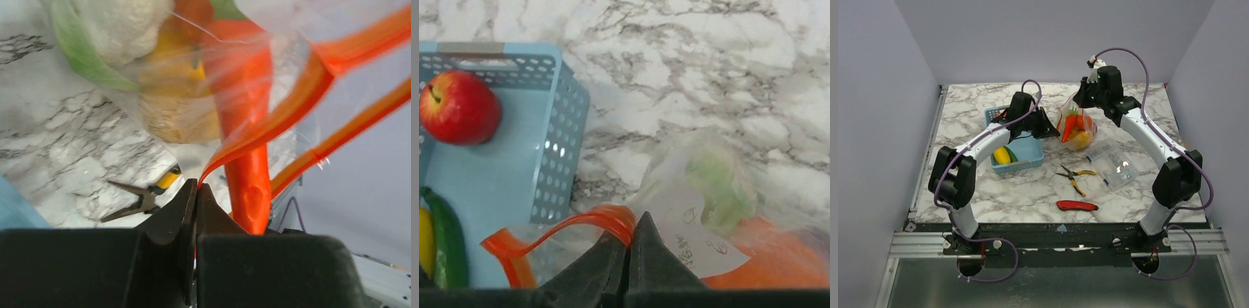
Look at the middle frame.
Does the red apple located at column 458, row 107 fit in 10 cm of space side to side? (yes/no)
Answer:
yes
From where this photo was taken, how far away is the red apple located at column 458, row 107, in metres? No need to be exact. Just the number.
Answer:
0.40
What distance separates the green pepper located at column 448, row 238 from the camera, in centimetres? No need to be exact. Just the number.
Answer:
42
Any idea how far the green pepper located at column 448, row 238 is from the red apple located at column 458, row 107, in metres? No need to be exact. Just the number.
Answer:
0.14
